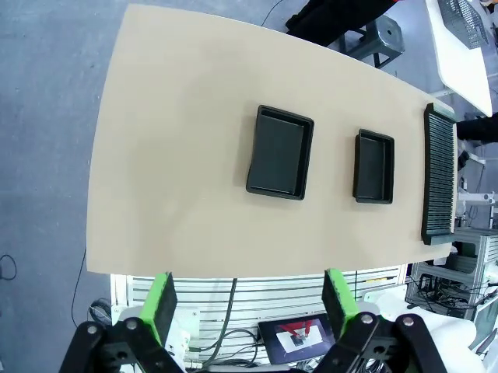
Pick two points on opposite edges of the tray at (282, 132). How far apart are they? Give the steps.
True size ≈ 18.9 cm
Opposite edges: (274, 195), (287, 112)
Size in the image = √((287 − 274)² + (195 − 112)²) = 84 px
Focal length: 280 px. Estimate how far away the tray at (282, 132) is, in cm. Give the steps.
Distance = focal length × true size ÷ size in the image = 280 × 18.9 ÷ 84 = 63.0 cm
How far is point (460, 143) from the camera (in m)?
2.34
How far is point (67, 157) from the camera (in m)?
1.20
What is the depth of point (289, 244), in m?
0.64
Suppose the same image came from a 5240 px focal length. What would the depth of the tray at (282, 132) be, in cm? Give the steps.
Distance = focal length × true size ÷ size in the image = 5240 × 18.9 ÷ 84 = 1179.0 cm
